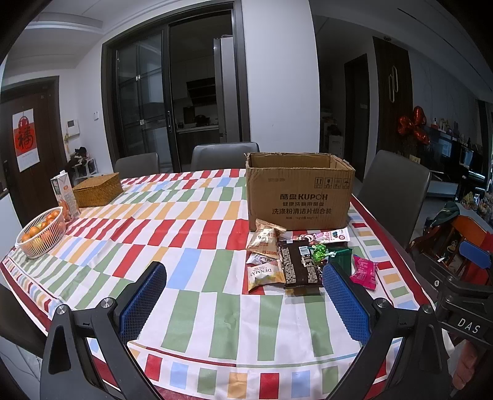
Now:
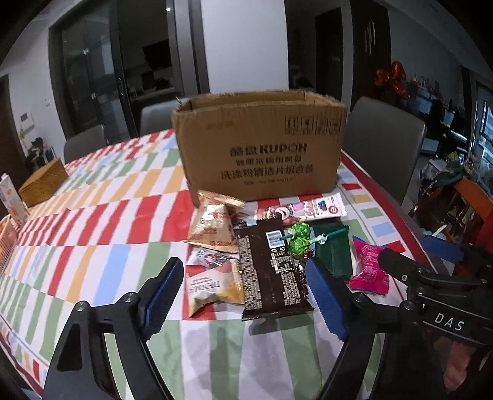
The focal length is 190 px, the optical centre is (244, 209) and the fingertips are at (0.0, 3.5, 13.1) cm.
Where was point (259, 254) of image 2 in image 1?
[294, 257]
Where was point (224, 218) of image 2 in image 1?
[273, 236]
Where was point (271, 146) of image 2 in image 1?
[305, 195]
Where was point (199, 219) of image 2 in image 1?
[257, 236]
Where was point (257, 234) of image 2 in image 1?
[293, 247]
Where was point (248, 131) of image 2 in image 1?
[292, 184]
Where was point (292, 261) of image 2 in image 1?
[313, 262]
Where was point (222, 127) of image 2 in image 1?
[278, 180]
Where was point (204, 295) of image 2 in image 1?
[261, 276]
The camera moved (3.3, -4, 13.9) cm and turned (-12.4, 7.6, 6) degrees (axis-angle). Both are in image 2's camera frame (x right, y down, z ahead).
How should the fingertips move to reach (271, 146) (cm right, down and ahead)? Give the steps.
Same point in image 1: (305, 195)
Lens distortion: small
With the camera's turn undone = (305, 195) rotated by (12.4, -7.6, -6) degrees = (276, 148)
Parallax in x = 276 − 271 = 5 px, too small to triangulate
Depth ≈ 23.3 cm
Right of the camera ≈ 3.5 cm
Down from the camera ≈ -8.0 cm
From the fingertips = (right, down, depth) − fingertips = (3.5, -8.0, 23.3) − (0.0, 3.5, 13.1) = (3.5, -11.5, 10.2) cm
Would the fingertips close on that exact spot? no
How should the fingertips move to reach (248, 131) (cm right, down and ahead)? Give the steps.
Same point in image 1: (292, 184)
Lens distortion: too large to triangulate
Depth ≈ 21.6 cm
Right of the camera ≈ 0.5 cm
Down from the camera ≈ -9.4 cm
From the fingertips = (right, down, depth) − fingertips = (0.5, -9.4, 21.6) − (0.0, 3.5, 13.1) = (0.5, -12.9, 8.5) cm
Would the fingertips close on that exact spot? no
